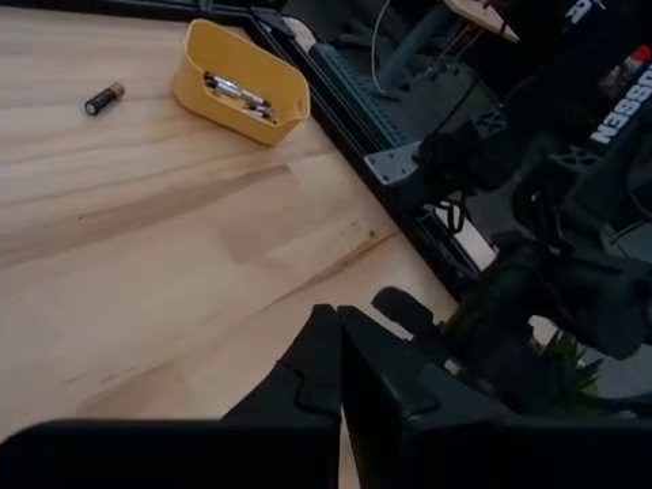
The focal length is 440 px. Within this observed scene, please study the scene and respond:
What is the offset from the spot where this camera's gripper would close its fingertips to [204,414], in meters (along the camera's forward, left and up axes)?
(0.203, 0.091, -0.104)

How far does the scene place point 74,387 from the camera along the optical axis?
0.27 meters

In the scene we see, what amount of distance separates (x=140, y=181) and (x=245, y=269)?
0.412ft

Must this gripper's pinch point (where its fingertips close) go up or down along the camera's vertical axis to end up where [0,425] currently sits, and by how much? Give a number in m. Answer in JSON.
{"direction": "down", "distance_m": 0.085}

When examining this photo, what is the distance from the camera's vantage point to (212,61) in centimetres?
52.2

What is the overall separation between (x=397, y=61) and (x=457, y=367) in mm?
2683

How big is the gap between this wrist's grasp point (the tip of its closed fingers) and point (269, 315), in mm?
295

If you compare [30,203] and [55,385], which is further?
[30,203]

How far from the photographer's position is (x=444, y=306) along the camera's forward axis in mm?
566

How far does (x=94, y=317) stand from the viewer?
304mm

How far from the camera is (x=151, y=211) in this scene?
1.253 ft

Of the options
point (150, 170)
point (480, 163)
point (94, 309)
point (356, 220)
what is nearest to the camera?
point (94, 309)

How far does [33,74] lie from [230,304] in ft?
0.92

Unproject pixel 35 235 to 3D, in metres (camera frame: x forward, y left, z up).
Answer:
(0.309, 0.215, 0.007)

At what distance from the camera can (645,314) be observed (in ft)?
1.12

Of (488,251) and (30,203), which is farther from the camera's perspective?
(488,251)

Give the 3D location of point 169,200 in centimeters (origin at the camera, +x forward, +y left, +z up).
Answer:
(40.0, 14.6, 4.1)

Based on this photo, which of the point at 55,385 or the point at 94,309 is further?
the point at 94,309

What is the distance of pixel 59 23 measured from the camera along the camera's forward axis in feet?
1.44

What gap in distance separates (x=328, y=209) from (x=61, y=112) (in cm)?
29.6

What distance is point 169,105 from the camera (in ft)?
1.55

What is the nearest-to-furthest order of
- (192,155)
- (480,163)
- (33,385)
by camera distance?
(33,385), (192,155), (480,163)

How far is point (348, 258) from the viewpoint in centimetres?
50.4

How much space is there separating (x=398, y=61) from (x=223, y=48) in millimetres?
2461

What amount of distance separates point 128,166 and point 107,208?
0.06 metres

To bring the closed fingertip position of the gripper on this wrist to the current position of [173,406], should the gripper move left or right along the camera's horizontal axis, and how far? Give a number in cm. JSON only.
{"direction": "left", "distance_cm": 11.1}

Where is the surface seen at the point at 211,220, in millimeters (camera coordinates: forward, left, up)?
(417, 111, 23)
